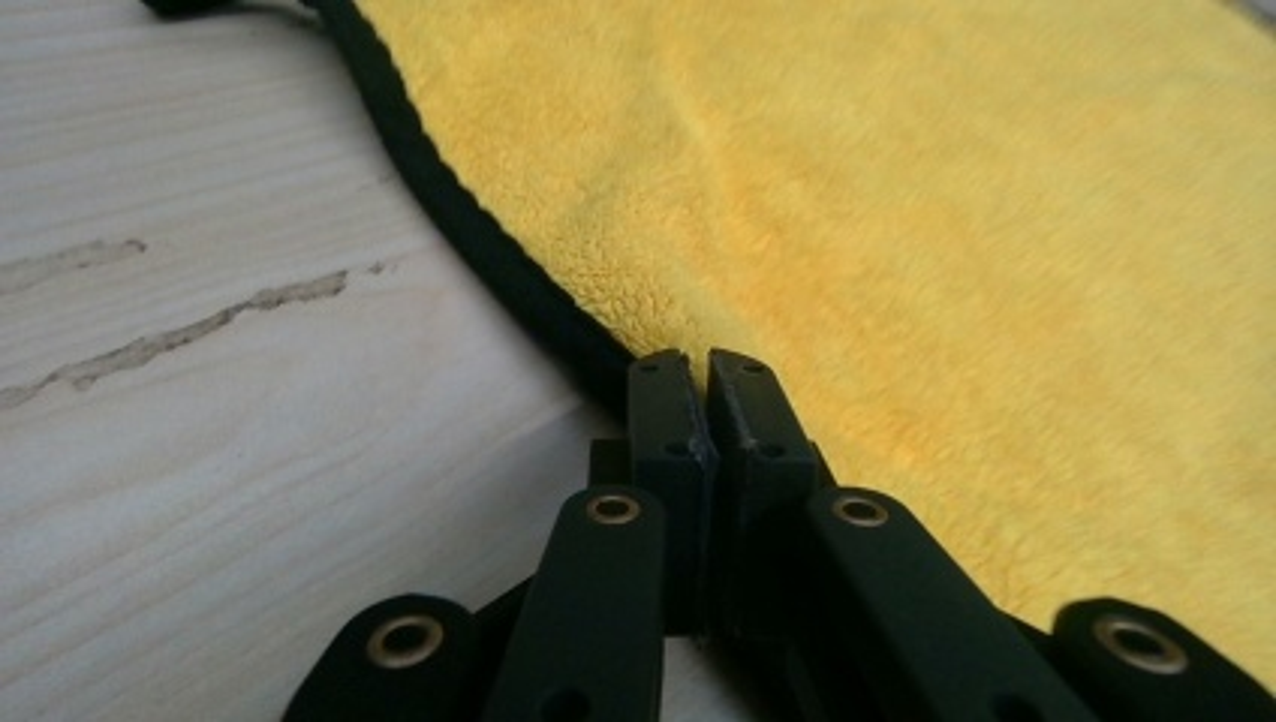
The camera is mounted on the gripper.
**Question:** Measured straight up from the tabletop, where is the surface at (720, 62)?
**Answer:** 0 cm

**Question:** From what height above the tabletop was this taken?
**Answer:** 11 cm

